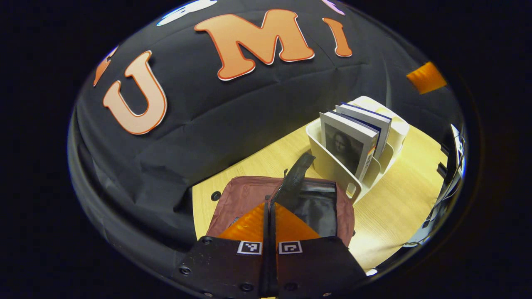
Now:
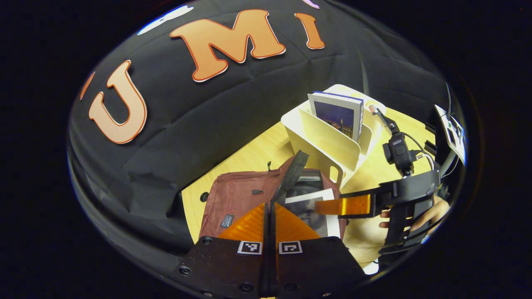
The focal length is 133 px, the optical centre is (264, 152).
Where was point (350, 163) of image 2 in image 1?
[368, 180]
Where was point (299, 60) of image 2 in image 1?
[327, 66]
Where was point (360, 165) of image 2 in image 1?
[376, 183]
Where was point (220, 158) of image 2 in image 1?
[237, 159]
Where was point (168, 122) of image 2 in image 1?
[188, 118]
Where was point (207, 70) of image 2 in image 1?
[233, 69]
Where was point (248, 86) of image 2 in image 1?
[274, 89]
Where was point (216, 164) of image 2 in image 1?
[231, 164]
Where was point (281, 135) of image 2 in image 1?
[301, 142]
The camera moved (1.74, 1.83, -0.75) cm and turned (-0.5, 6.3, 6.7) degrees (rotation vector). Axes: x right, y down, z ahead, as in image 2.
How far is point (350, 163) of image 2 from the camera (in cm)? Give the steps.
In image 1: (368, 180)
Lens distortion: too large to triangulate
Depth ≈ 35.5 cm
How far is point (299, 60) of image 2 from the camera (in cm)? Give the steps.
In image 1: (327, 66)
Lens distortion: too large to triangulate
Depth ≈ 43.8 cm
